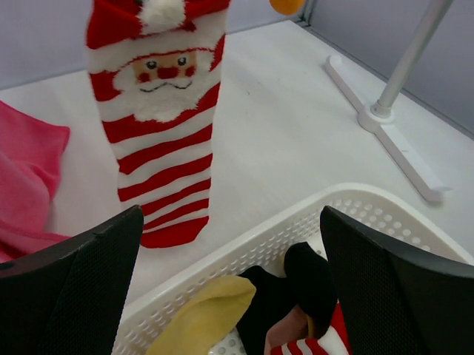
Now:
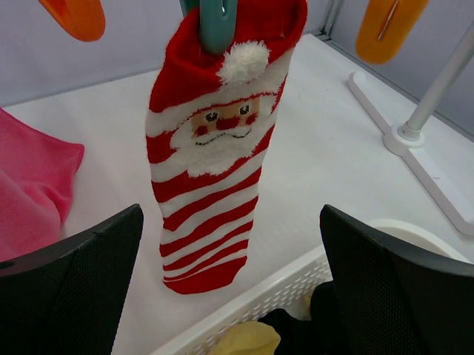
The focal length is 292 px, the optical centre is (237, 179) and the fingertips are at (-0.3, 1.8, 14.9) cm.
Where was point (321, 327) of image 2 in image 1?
[295, 283]
